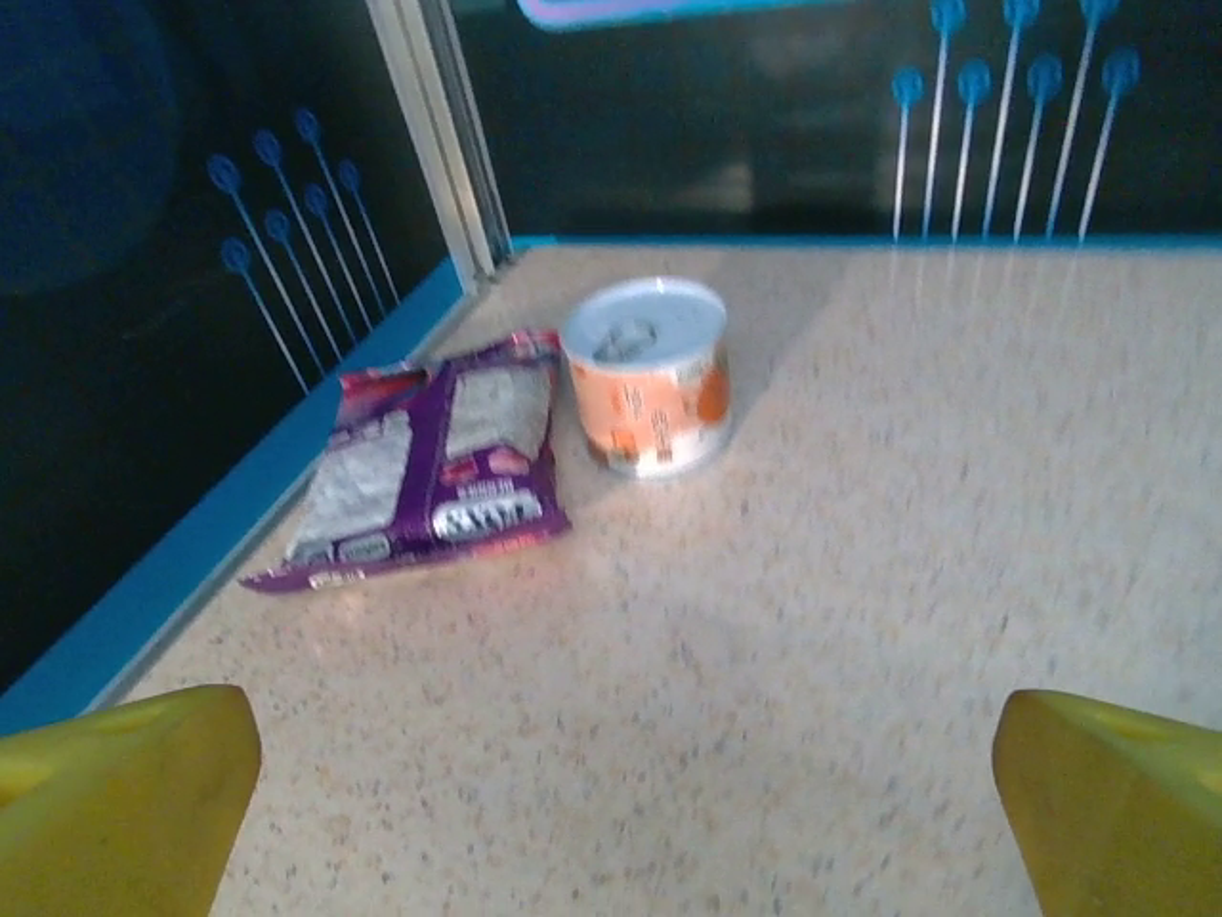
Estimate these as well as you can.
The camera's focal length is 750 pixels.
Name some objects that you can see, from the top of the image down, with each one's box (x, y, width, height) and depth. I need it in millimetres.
orange tin can: [561, 277, 170, 201]; 316 mm
purple snack bag: [242, 331, 327, 261]; 334 mm

